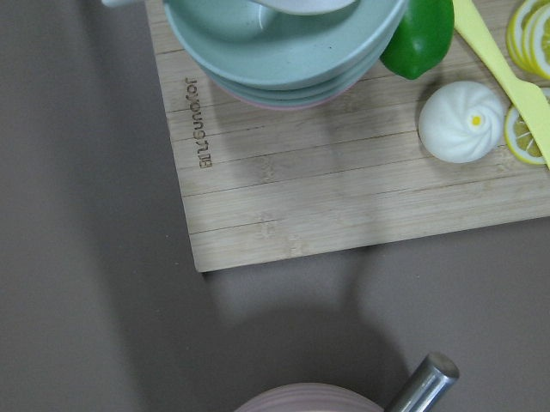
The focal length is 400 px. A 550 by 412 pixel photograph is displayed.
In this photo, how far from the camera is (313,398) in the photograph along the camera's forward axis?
10.85 inches

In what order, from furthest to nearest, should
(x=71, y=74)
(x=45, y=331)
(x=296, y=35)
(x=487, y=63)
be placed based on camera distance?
(x=45, y=331) > (x=71, y=74) > (x=487, y=63) > (x=296, y=35)

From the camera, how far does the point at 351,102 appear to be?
1.021 ft

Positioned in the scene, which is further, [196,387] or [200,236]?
[196,387]

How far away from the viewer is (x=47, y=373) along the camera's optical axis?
355 mm

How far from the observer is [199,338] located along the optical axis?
13.80 inches

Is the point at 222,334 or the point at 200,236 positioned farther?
the point at 222,334

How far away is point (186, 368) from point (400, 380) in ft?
0.626

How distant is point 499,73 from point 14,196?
40.5 centimetres

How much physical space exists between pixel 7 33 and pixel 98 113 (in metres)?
0.097

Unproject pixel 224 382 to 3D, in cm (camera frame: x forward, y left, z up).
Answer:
(35.5, 4.6, -15.9)

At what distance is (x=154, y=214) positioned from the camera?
33.8cm

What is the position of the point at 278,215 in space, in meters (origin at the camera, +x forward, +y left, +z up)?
(0.322, -0.002, -0.008)

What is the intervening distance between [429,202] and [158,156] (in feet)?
0.741

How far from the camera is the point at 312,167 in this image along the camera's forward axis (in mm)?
318

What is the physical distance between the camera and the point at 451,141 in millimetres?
285

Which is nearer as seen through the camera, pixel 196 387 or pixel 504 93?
pixel 504 93

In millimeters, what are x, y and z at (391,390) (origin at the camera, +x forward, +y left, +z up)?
(355, -103, -167)

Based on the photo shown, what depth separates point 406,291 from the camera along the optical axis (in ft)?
1.131

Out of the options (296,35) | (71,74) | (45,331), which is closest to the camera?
(296,35)

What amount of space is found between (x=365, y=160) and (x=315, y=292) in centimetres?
12.1

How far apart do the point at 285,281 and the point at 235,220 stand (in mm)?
72

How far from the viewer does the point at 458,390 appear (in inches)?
13.97
